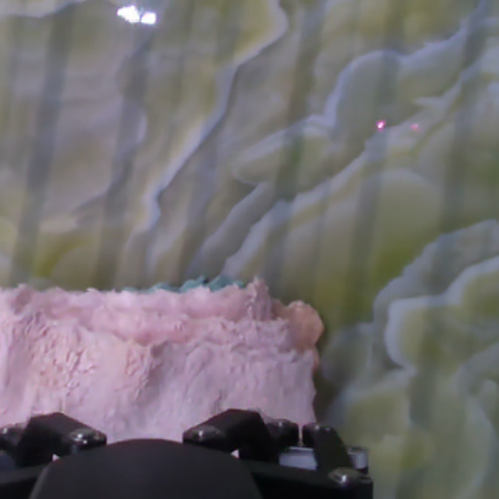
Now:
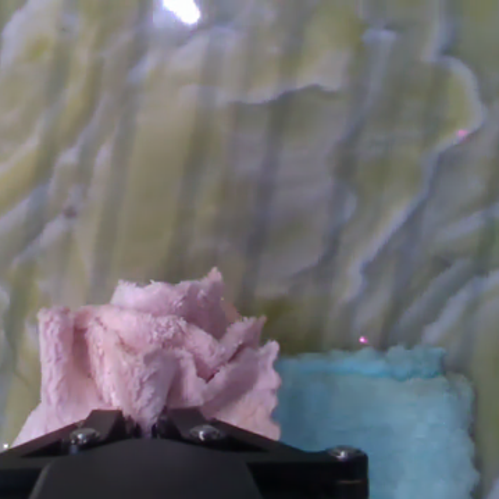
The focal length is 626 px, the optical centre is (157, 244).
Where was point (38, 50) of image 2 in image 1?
out of view
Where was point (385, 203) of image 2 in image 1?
[180, 123]
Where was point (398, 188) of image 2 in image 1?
[193, 106]
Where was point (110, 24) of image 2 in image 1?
out of view
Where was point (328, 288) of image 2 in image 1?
[121, 219]
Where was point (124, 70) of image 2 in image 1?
out of view
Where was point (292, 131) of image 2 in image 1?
[75, 47]
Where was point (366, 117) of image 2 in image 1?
[155, 30]
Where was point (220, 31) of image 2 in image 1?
out of view
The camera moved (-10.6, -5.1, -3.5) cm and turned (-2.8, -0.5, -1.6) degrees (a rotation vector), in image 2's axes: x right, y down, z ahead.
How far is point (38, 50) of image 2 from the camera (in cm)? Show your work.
Same point in image 1: out of view, so can't triangulate
Estimated depth ≈ 33.3 cm
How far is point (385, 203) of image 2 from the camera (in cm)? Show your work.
Same point in image 1: (180, 123)
Lens distortion: small
Corrected for the turn = (180, 123) rotated by (2.8, 0.5, 1.6) degrees = (190, 92)
Shift in x = 190 − 385 = -195 px
Pixels from centre = 190 − 157 = 33 px
Depth = (focal length × move right − pixels from centre × move ahead) ÷ shift = (626 × (-10.6) − 33 × (-3.5)) ÷ (-195) = (-6635.6 − (-115.5)) ÷ (-195) = -6520.1 ÷ (-195) = 33.4 cm
